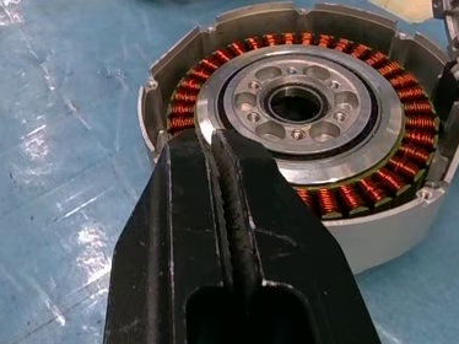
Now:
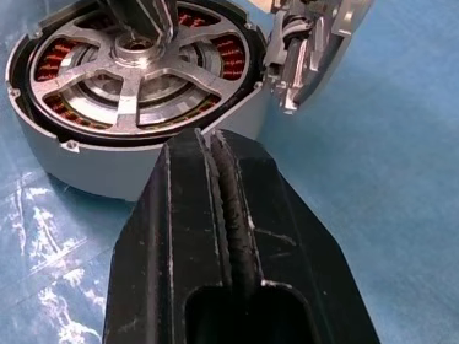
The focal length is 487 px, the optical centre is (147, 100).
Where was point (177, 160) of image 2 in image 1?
on the gripper
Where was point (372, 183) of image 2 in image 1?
out of view
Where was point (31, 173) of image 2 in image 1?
hidden
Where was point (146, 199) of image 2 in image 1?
on the gripper
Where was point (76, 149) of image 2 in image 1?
hidden
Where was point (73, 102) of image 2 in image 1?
hidden
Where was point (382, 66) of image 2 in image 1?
out of view
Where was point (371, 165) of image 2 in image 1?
out of view
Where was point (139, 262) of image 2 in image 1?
on the gripper
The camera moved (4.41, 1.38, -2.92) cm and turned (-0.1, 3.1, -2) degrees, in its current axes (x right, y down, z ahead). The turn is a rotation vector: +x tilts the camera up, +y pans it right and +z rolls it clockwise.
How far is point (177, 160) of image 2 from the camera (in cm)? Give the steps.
Same point in image 1: it moves with the camera, so can't triangulate
Estimated depth ≈ 8.0 cm
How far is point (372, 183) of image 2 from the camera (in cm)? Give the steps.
Same point in image 1: out of view, so can't triangulate
Estimated depth ≈ 16.7 cm
